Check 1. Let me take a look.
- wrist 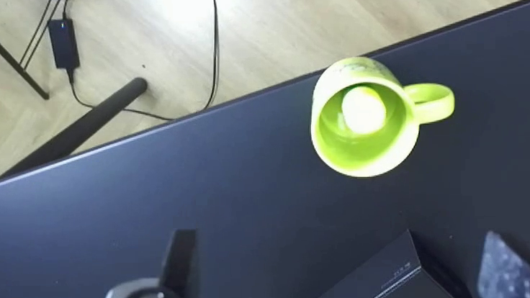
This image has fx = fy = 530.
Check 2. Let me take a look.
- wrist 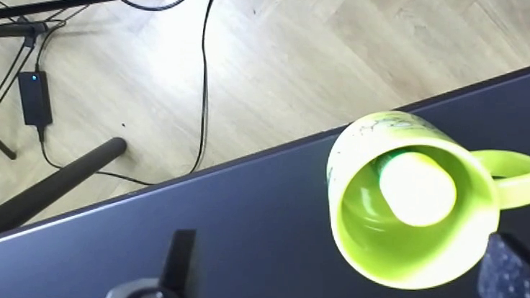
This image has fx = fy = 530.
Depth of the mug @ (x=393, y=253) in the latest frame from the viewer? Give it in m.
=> The picture puts the mug @ (x=393, y=253) in the latest frame at a depth of 0.311 m.
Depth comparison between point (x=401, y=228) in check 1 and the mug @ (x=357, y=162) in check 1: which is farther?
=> Between point (x=401, y=228) in check 1 and the mug @ (x=357, y=162) in check 1, the greater distance from the camera belongs to point (x=401, y=228) in check 1.
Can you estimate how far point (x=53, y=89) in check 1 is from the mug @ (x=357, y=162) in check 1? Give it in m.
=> Point (x=53, y=89) in check 1 lies at a distance from the mug @ (x=357, y=162) in check 1 of about 1.112 m.
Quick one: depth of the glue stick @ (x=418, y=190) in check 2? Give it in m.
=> The range from the camera to the glue stick @ (x=418, y=190) in check 2 is 0.251 m.
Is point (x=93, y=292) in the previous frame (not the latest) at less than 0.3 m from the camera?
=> nope
